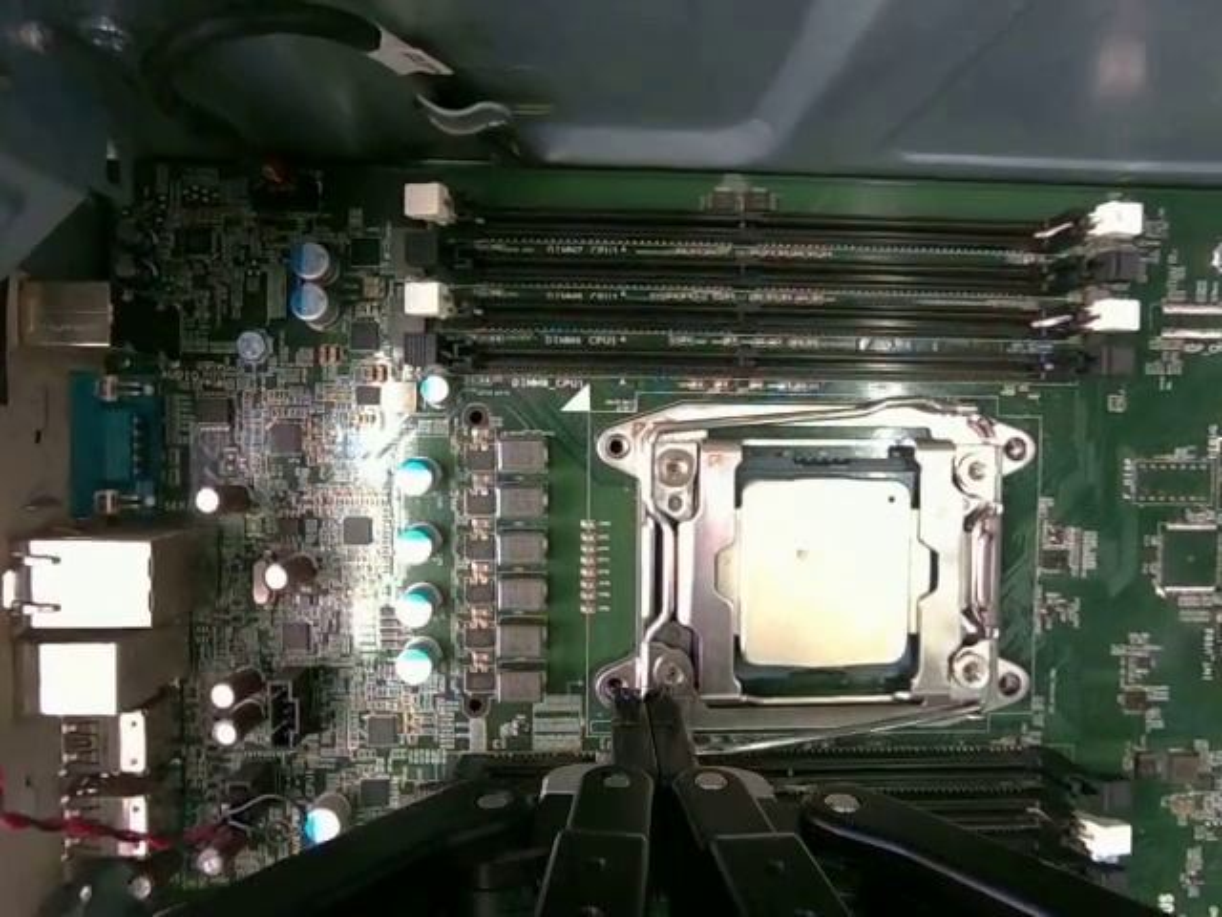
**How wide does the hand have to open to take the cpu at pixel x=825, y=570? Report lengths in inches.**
1.6 in

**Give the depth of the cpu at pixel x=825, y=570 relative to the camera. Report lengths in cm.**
17.2 cm

